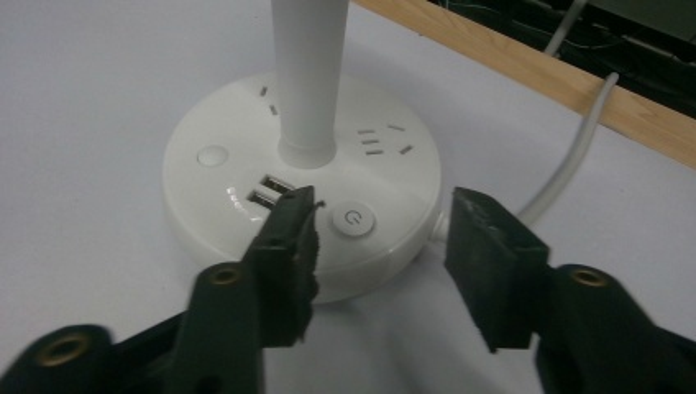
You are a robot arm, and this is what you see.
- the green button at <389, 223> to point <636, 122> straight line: No green button in this image.
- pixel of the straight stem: <307, 74>
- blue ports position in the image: Not in frame.
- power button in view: Yes.
